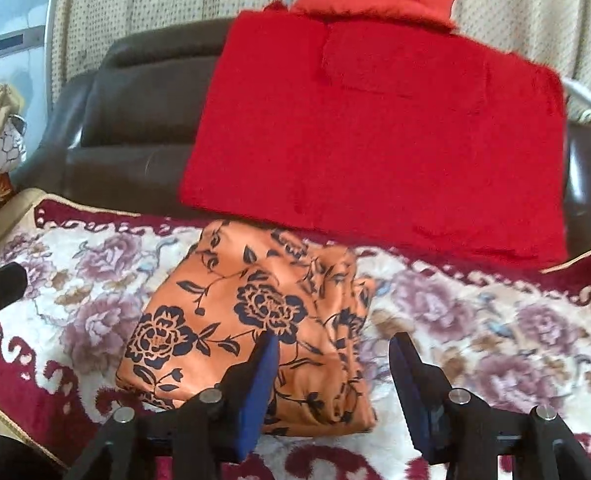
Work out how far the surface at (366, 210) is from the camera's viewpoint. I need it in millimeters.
563 millimeters, roughly.
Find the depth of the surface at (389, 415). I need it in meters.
Somewhere near 0.247 meters.
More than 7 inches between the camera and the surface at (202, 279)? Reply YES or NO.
YES
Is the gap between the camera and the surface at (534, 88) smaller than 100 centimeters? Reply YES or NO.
YES
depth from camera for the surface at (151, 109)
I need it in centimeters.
About 63.9 centimeters.
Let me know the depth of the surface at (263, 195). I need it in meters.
It's 0.578 meters away.
